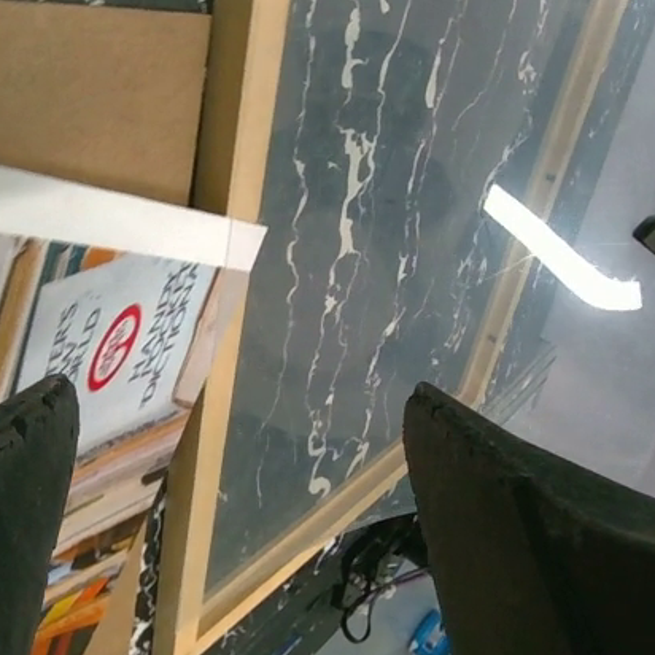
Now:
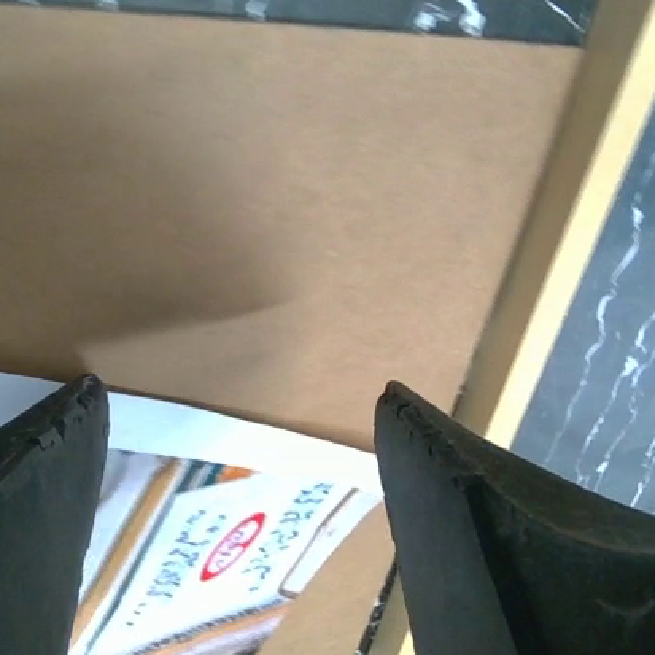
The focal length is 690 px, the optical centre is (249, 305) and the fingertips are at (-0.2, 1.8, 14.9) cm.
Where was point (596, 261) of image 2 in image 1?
[271, 211]
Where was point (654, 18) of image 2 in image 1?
out of view
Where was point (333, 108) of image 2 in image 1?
out of view
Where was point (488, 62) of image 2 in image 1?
[117, 29]
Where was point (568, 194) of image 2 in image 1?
[223, 149]
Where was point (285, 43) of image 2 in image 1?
out of view
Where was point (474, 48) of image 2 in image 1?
[99, 16]
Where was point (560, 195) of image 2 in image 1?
[221, 152]
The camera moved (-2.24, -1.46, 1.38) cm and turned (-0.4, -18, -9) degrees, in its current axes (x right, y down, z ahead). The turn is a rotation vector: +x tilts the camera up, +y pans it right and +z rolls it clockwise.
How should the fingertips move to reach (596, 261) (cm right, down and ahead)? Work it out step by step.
Match in image 1: (271, 211)
Lens distortion: small
Corrected for the turn = (271, 211) rotated by (0.4, 18, 9) degrees = (513, 223)
Parallax in x = 513 - 596 = -83 px
Pixels from centre = 513 - 249 = 264 px
Depth = (focal length · move right - pixels from centre · move ahead) / parallax = (690 · (-2.24) - 264 · 1.38) / (-83) = (-1545.6 - 364.32) / (-83) = -1909.92 / (-83) = 23.0 cm
Right of the camera = (x - centre x) · depth / focal length = (596 - 249) · 23.0 / 690 = 11.6 cm
Down from the camera = (y - centre y) · depth / focal length = (261 - 305) · 23.0 / 690 = -1.5 cm
Offset = (right, down, depth) - fingertips = (11.6, -1.5, 23.0) - (-0.2, 1.8, 14.9) = (11.8, -3.3, 8.1) cm
Between the fingers? no
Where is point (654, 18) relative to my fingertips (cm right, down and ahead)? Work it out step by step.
Match in image 1: out of view, so can't triangulate
Depth by eye ≈ 15.7 cm
Right of the camera = (x - centre x) · depth / focal length = (654 - 249) · 15.7 / 690 = 9.2 cm
Down from the camera = (y - centre y) · depth / focal length = (18 - 305) · 15.7 / 690 = -6.5 cm
Offset = (right, down, depth) - fingertips = (9.2, -6.5, 15.7) - (-0.2, 1.8, 14.9) = (9.4, -8.3, 0.8) cm
Between the fingers? no
